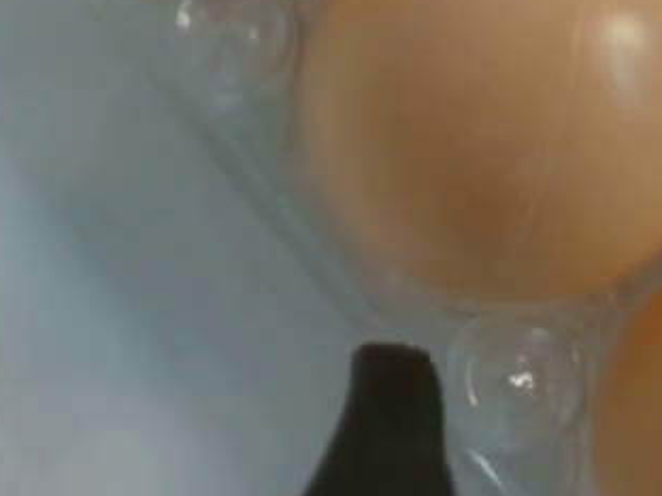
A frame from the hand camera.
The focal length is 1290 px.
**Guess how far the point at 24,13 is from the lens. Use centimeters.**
19.0

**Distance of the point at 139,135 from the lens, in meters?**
0.188

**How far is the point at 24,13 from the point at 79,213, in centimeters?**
3.1

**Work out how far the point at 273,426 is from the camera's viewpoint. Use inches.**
7.2

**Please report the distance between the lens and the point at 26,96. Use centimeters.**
18.9

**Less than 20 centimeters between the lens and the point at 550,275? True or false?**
true

